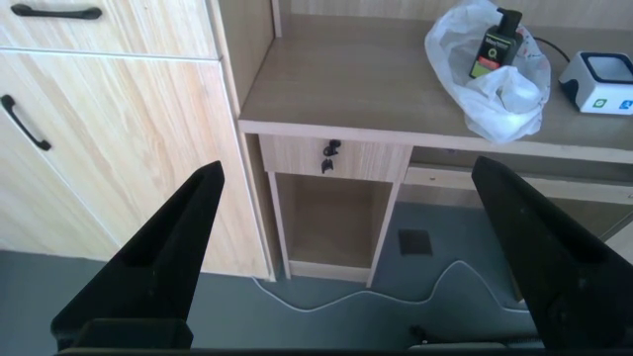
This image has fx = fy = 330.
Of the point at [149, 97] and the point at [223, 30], the point at [149, 97] is lower.
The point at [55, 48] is 11.1 cm above the counter.
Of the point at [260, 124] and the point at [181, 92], the point at [260, 124] is lower.
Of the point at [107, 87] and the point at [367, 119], the point at [107, 87] is higher.
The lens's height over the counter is 36.5 cm.
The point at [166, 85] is 6.2 cm above the counter.
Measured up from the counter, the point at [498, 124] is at 3.2 cm.
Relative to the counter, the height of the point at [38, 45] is 11.2 cm.
